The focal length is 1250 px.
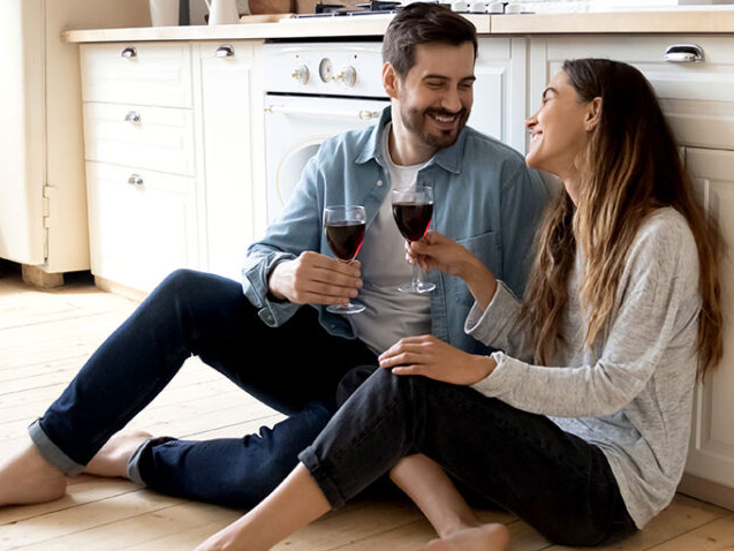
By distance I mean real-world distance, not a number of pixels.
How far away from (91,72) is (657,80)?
2432 mm

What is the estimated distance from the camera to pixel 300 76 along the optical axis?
3.10m

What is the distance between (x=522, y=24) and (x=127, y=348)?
95cm

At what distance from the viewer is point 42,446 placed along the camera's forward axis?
7.32 ft

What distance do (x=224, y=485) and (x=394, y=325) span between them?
0.42m

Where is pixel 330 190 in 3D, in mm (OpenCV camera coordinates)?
(-68, -157, 2326)

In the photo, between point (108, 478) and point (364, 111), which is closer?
point (108, 478)

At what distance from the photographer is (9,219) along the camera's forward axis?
14.1 feet

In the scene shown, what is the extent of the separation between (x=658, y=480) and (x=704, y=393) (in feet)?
0.78

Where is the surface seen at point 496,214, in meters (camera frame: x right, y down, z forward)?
(0.23, -0.11, 2.22)

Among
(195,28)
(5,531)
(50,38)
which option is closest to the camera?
(5,531)

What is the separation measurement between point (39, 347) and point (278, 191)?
821 mm

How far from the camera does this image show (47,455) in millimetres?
2233

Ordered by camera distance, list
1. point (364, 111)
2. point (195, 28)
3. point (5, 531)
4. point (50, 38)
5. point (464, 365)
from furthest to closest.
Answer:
point (50, 38), point (195, 28), point (364, 111), point (5, 531), point (464, 365)

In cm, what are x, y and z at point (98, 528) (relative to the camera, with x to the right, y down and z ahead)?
(-47, 44, 219)

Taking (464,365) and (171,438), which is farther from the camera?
(171,438)

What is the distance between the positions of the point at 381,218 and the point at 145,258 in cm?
186

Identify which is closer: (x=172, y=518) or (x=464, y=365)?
(x=464, y=365)

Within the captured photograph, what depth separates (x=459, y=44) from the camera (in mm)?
2137

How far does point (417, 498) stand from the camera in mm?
2066

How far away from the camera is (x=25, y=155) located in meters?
4.17

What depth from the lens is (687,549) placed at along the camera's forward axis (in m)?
2.04

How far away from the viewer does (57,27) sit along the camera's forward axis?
4148 mm
